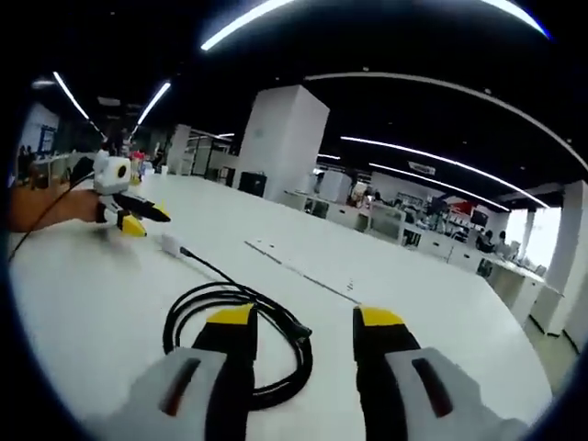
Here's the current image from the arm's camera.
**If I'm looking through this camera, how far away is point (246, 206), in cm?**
87.2 cm

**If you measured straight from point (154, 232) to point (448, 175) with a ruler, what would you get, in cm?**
600.4 cm

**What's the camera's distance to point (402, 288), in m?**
0.383 m

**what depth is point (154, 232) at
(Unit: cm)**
33.4 cm

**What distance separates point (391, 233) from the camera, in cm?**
182.6 cm

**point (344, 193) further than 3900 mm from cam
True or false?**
false

